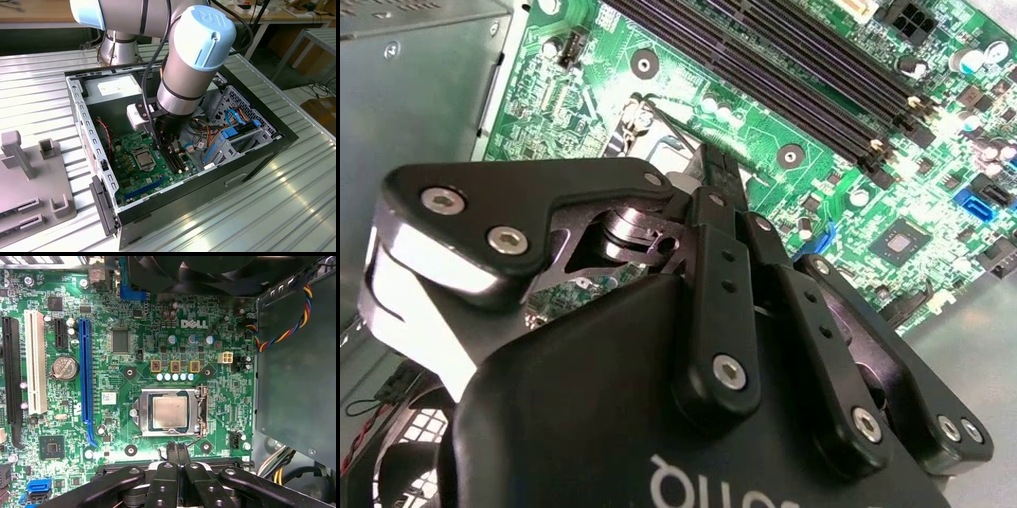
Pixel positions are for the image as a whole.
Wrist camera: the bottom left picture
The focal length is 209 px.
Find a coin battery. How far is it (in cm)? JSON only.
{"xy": [63, 367], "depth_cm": 18.2}
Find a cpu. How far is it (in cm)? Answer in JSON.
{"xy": [170, 413], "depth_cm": 19.8}
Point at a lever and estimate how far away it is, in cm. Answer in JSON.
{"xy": [195, 441], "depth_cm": 20.9}
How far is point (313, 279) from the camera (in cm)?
14.7
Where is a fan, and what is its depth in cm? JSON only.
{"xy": [210, 271], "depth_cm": 11.5}
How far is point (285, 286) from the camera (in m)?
0.176
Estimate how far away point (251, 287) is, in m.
0.140
